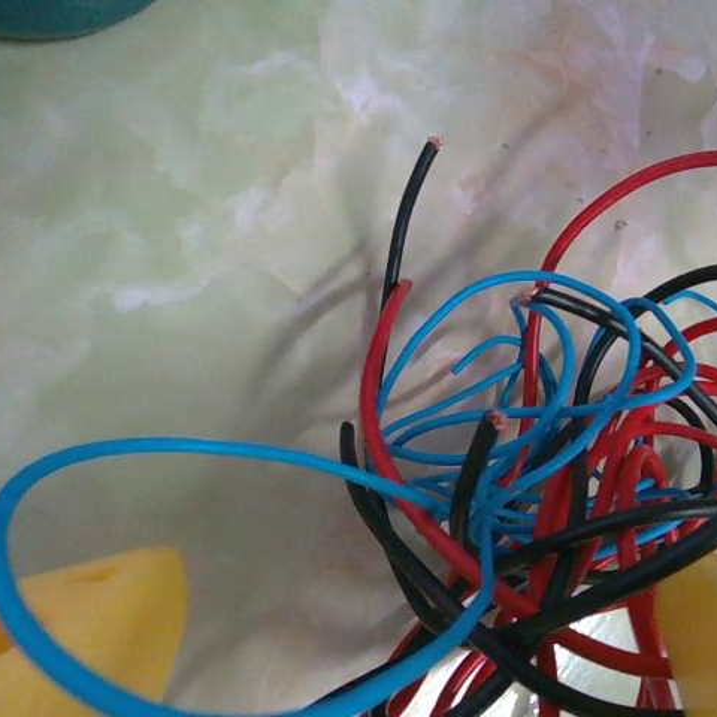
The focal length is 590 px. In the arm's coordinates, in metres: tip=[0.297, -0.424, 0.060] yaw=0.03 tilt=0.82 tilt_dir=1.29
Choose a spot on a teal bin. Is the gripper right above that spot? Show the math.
Teal bin: at (30, 23)
Where the gripper would land: (420, 541)
Gap right in the picture ≈ -0.078 m
Gap up in the picture ≈ 0.102 m
Picture right, in the arm's axes = (cos(yaw), sin(yaw)) = (cos(0.03), sin(0.03)) = (1.000, 0.030)
Picture up, in the arm's axes = (-sin(yaw), cos(yaw)) = (-0.030, 1.000)
Move = gap right × picture right + gap up × picture up = -0.078 × (1.000, 0.030) + 0.102 × (-0.030, 1.000) = (-0.081, 0.100) m
Goal = tip + move = (0.297, -0.424) + (-0.081, 0.100) = (0.216, -0.324) m
Distance to move = √((-0.081)² + 0.100²) = 0.129 m
Lined up (within 0.02 m)? 0.129 ≥ 0.02, so no
